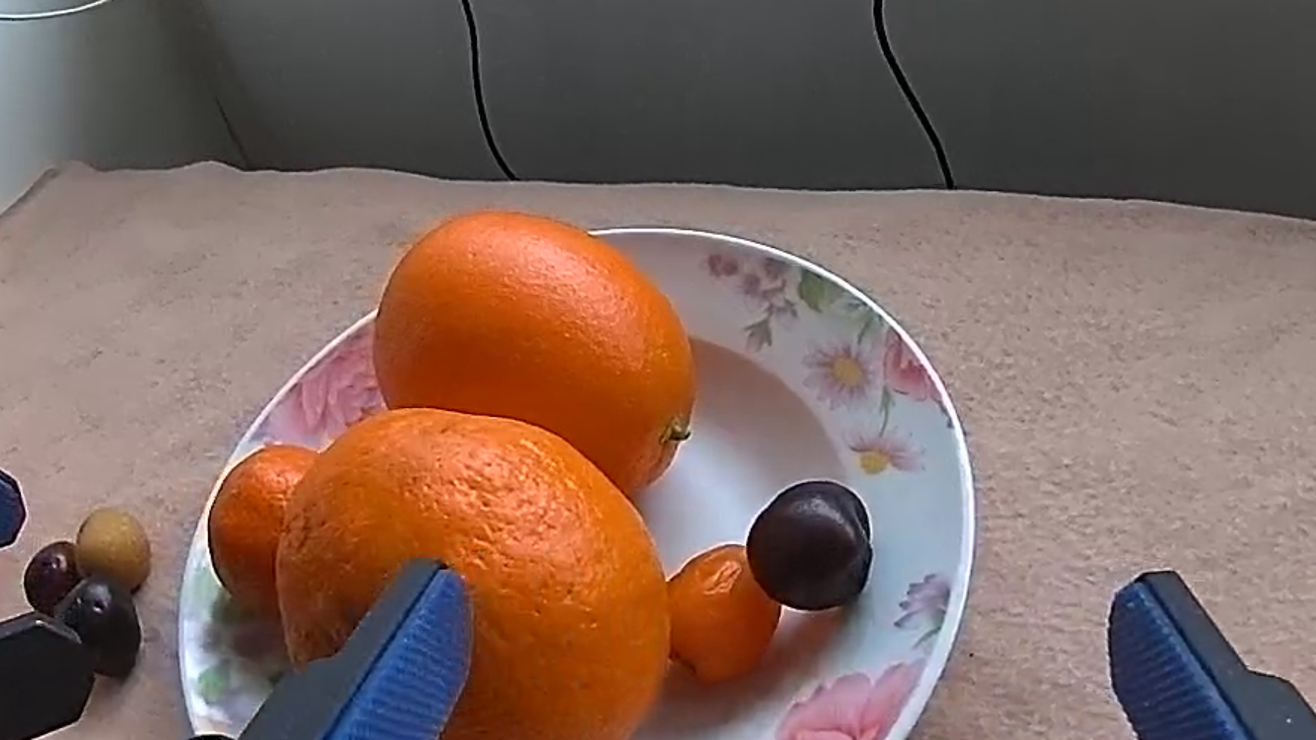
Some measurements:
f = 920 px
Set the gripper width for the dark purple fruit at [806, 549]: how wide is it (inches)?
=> Something like 0.9 inches.
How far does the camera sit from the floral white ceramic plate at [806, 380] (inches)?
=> Somewhere near 8.5 inches.
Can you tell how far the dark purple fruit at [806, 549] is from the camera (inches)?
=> It's 6.5 inches away.
